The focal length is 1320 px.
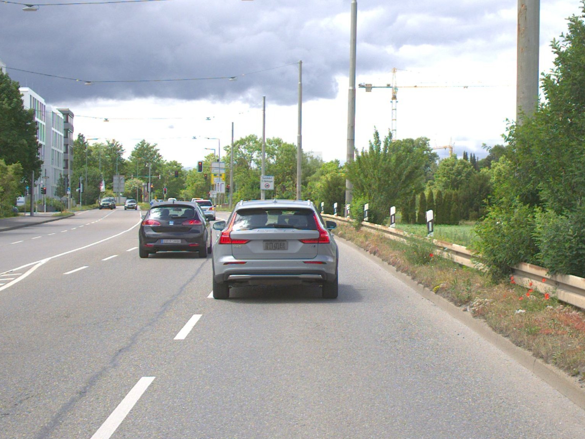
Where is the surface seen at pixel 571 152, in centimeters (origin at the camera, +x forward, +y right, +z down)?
(1471, 313, -75)

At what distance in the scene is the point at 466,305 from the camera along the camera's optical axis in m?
16.6

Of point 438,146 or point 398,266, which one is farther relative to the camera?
point 438,146

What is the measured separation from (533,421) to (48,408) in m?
3.46

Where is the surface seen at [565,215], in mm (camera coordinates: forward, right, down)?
(14846, 3095, -44)

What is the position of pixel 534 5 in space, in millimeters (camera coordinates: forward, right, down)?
(17411, 3205, -2815)

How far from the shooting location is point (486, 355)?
41.9 feet

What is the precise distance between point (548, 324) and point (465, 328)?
2220mm

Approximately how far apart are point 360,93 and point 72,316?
118ft

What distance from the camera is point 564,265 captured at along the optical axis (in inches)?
555

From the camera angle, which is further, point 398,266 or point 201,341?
point 398,266

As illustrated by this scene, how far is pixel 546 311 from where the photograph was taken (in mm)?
14403

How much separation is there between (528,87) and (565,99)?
3704mm

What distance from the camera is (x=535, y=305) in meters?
14.4

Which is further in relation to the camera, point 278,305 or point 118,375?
point 278,305

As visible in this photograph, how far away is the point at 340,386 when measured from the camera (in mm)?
10716

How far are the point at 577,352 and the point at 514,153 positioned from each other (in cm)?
642

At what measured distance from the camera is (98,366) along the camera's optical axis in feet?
39.0

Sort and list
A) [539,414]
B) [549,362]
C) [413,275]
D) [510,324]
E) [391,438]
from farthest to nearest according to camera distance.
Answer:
1. [413,275]
2. [510,324]
3. [549,362]
4. [539,414]
5. [391,438]

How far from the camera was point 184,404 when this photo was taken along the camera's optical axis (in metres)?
9.72

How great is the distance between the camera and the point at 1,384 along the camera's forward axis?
10.7 metres

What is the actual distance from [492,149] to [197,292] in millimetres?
6038

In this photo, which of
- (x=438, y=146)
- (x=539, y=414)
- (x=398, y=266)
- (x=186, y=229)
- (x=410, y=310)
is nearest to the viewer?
(x=539, y=414)
